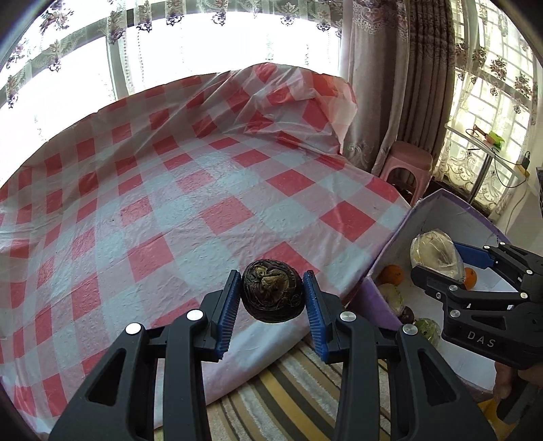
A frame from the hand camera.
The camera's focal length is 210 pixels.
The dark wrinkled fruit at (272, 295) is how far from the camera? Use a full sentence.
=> The dark wrinkled fruit at (272, 295) appears at a camera distance of 10.5 centimetres.
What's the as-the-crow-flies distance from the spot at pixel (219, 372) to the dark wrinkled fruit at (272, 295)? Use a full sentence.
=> The distance from the spot at pixel (219, 372) to the dark wrinkled fruit at (272, 295) is 9.7 centimetres.
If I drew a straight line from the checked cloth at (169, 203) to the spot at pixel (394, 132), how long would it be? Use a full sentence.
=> The actual distance between the checked cloth at (169, 203) and the spot at pixel (394, 132) is close to 110.3 centimetres.
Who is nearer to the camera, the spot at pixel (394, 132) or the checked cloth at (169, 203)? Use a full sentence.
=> Between the spot at pixel (394, 132) and the checked cloth at (169, 203), the one closer to the camera is the checked cloth at (169, 203).
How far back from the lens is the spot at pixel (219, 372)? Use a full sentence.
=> The picture puts the spot at pixel (219, 372) at a depth of 13.4 centimetres.
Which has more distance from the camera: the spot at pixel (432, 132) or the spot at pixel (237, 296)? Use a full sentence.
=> Depth comparison of the spot at pixel (237, 296) and the spot at pixel (432, 132): the farther is the spot at pixel (432, 132).
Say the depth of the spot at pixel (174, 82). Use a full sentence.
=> From the viewpoint of this photo, the spot at pixel (174, 82) is 44.4 centimetres away.
